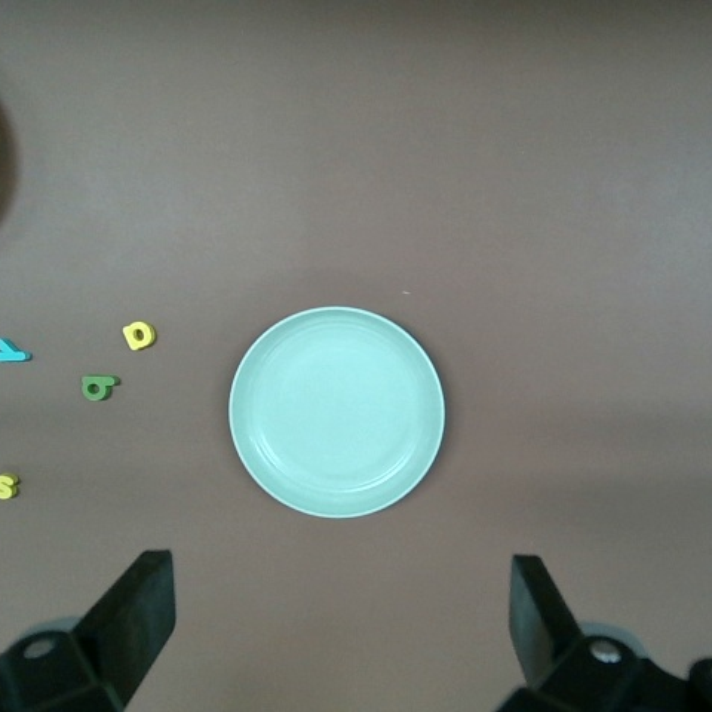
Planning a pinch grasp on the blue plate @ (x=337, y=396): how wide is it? ~19.8 cm
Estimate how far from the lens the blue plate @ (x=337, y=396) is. ~54.6 cm
